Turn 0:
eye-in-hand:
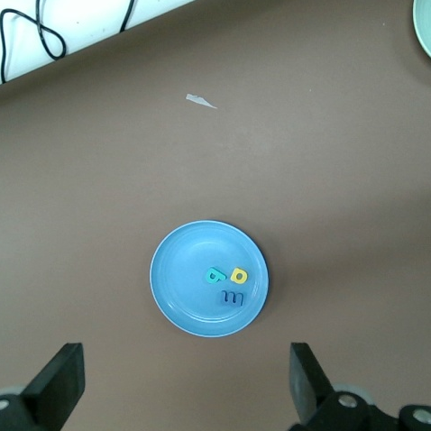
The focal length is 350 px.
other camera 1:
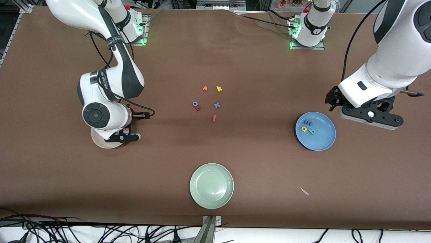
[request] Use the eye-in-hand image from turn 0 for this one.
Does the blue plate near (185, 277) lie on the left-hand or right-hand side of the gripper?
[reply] left
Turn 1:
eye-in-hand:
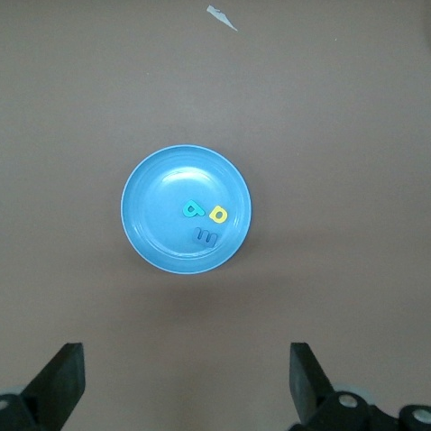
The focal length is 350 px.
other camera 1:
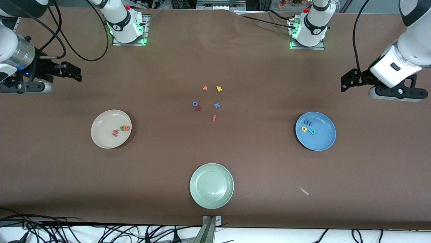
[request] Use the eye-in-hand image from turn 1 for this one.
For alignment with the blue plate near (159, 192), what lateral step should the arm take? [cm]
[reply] left: 7.0 centimeters
